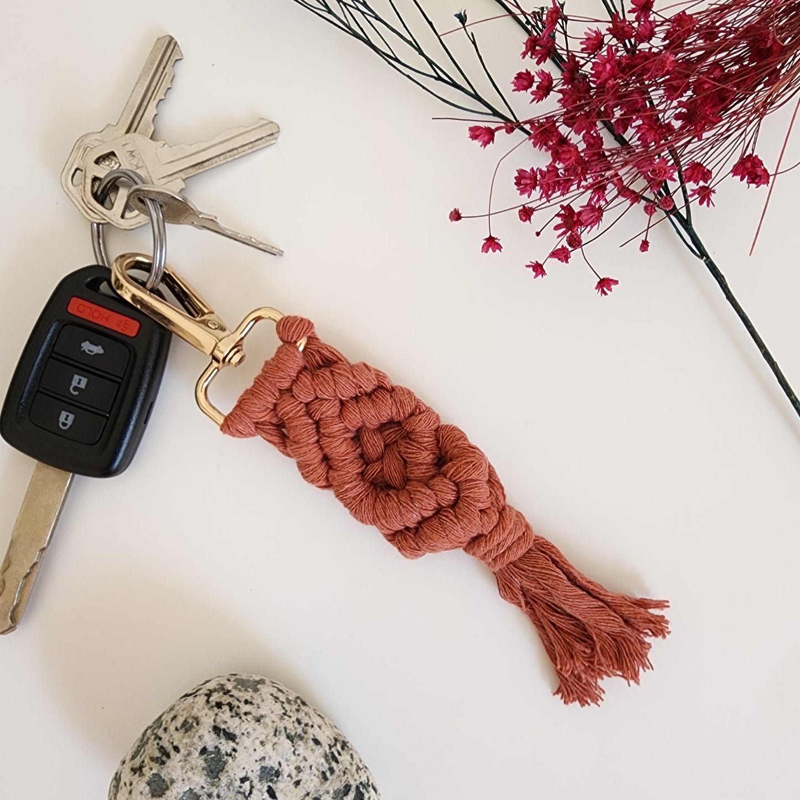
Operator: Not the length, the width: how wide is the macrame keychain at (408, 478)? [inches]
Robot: 1.2 in
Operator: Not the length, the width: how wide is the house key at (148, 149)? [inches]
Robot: 1.0 in
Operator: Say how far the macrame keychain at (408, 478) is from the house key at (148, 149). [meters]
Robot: 0.105 m
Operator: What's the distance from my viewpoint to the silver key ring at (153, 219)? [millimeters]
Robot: 272 mm
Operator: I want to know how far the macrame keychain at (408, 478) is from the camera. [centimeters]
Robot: 26.7 cm
